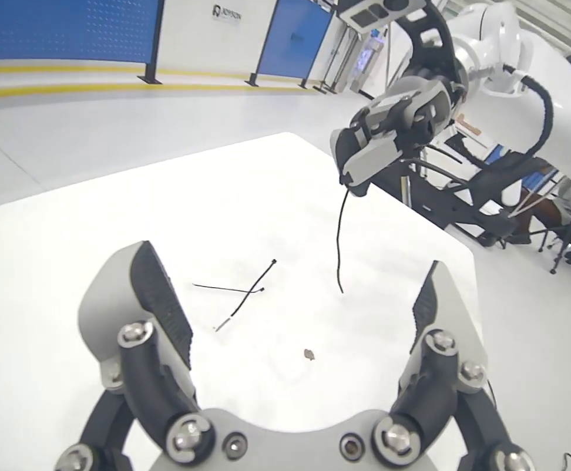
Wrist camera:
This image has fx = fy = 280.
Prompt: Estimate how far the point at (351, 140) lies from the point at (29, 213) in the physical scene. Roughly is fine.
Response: Roughly 33 cm

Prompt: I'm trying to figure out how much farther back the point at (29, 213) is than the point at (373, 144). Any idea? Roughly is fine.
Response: Roughly 7 cm

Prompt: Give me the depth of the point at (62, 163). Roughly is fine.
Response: Roughly 129 cm

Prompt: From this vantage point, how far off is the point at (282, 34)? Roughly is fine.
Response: Roughly 302 cm

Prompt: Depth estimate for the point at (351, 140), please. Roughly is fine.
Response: Roughly 24 cm

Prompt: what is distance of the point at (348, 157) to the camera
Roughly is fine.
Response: Roughly 23 cm

